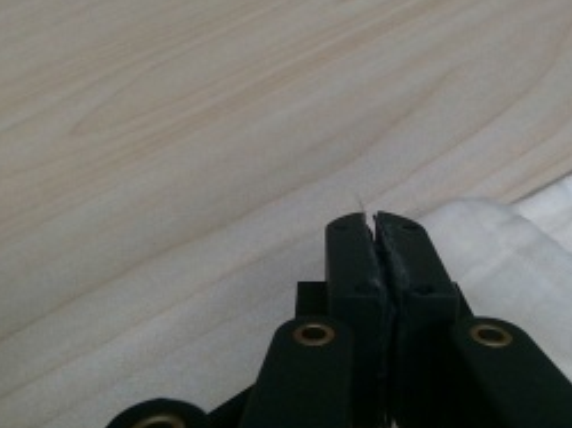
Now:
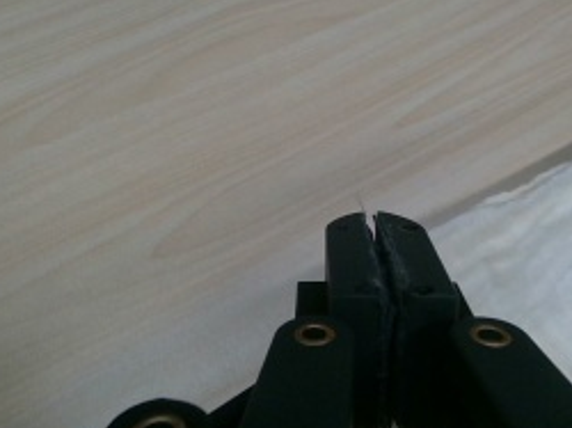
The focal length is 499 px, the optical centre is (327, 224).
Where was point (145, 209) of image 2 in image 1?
[65, 90]
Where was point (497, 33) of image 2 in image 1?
out of view
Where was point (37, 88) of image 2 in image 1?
out of view
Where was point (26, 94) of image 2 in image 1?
out of view
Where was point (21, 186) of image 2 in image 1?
out of view
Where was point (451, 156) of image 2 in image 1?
[398, 29]
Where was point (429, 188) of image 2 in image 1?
[372, 61]
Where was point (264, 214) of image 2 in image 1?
[193, 91]
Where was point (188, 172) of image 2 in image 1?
[113, 53]
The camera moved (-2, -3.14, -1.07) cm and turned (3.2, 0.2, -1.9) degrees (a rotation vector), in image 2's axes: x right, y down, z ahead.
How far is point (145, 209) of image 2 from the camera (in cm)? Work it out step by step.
Same point in image 1: (65, 90)
Lens distortion: small
Without the rotation = (65, 90) rotated by (-3.2, -0.2, 1.9) degrees = (70, 111)
Disparity in y = 111 - 209 = -98 px
Pixels from centre = 111 - 224 = -113 px
Depth = (focal length * move down - pixels from centre * move ahead) / disparity = (499 * (-3.14) - (-113) * (-1.07)) / (-98) = (-1566.86 - 120.91) / (-98) = -1687.77 / (-98) = 17.2 cm
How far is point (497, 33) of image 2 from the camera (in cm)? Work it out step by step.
Same point in image 1: out of view, so can't triangulate
Depth by eye ≈ 21.5 cm
